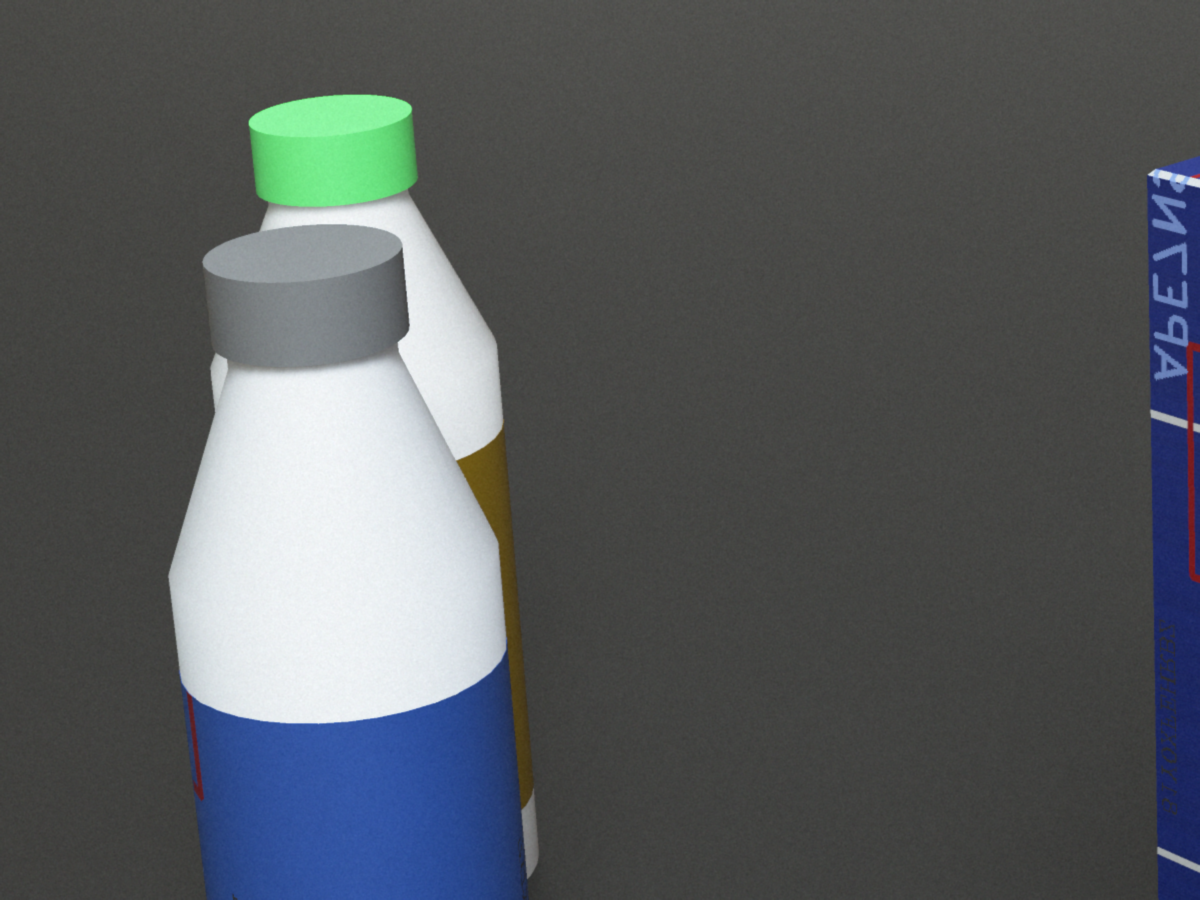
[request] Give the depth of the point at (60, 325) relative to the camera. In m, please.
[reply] about 1.045 m
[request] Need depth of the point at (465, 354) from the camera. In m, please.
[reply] about 0.640 m
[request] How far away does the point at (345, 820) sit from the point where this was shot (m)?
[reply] about 0.524 m
